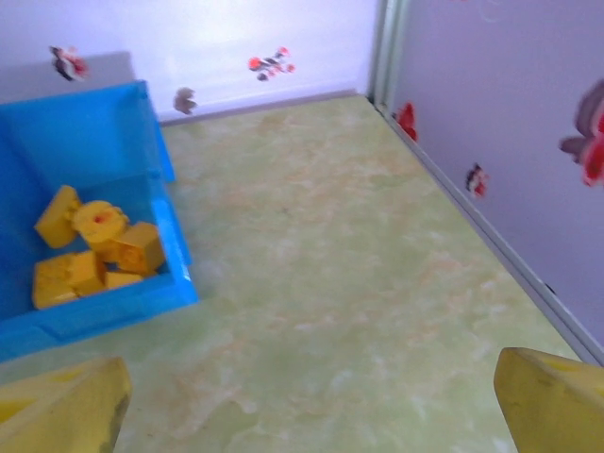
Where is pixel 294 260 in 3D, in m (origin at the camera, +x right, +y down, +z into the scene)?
(-0.010, 0.034, 0.369)

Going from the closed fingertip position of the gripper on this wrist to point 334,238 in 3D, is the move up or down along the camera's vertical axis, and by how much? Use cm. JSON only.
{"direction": "up", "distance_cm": 2.5}

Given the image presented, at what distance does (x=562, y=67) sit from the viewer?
0.33 meters

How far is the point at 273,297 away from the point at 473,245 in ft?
0.70

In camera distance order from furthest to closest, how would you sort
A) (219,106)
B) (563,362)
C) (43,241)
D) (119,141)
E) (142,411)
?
(219,106), (119,141), (43,241), (142,411), (563,362)

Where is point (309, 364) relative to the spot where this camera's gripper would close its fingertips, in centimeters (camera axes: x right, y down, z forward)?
(0.2, 7.5, 20.5)

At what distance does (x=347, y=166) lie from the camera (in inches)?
18.48

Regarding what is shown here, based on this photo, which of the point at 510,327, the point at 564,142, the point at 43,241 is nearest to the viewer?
the point at 510,327

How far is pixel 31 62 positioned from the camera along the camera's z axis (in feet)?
1.47

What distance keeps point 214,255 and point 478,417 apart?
268mm

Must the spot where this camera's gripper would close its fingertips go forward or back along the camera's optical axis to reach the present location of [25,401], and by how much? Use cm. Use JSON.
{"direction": "back", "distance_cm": 2.3}

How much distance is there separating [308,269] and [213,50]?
346 mm

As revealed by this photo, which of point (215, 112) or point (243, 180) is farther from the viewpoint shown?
point (215, 112)

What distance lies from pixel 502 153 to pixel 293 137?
0.863ft

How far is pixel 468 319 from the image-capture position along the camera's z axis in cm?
32.3

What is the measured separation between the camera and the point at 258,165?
18.55 inches

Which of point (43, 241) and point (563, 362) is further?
point (43, 241)

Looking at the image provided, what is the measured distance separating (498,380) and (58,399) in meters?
0.10

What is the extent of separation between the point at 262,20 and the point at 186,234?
31.6 centimetres

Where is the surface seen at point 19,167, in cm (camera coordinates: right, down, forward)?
(-29.4, -6.1, 37.5)

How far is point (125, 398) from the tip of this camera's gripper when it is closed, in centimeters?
4.8

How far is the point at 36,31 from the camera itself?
0.43m

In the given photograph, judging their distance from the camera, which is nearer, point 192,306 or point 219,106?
point 192,306

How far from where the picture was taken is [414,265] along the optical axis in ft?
1.19

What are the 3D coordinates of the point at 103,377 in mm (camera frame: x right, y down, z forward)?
(-46, 35, 84)

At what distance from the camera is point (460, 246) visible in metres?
0.38

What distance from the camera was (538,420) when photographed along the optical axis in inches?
3.04
